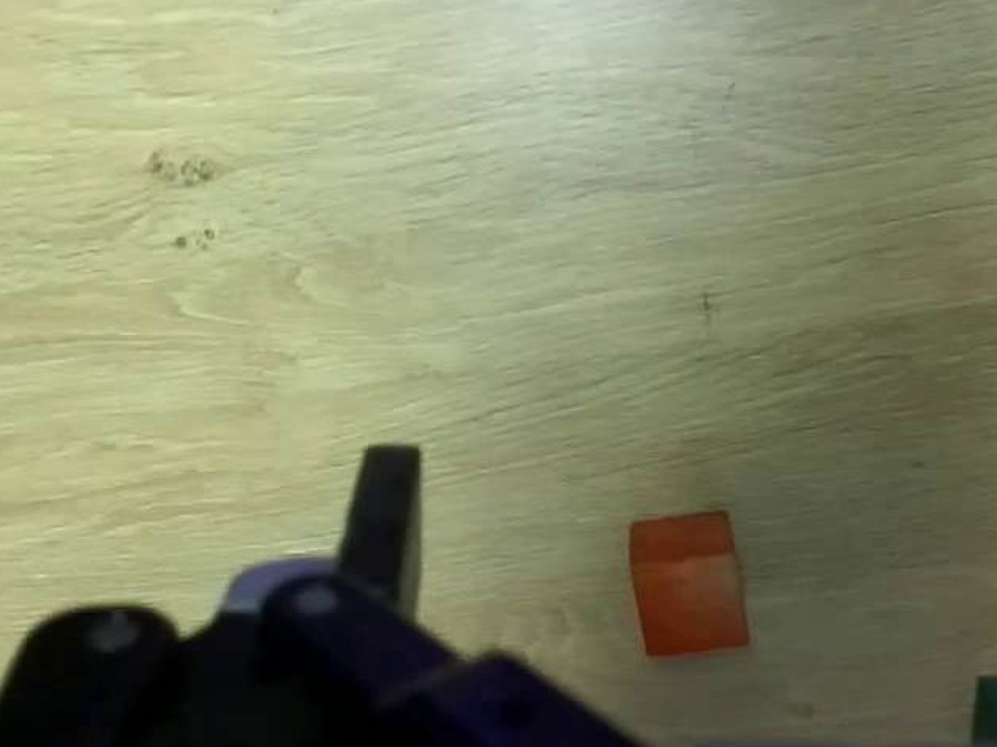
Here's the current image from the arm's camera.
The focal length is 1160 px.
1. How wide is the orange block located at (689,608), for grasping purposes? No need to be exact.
about 4 centimetres
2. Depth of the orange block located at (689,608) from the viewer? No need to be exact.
about 43 centimetres
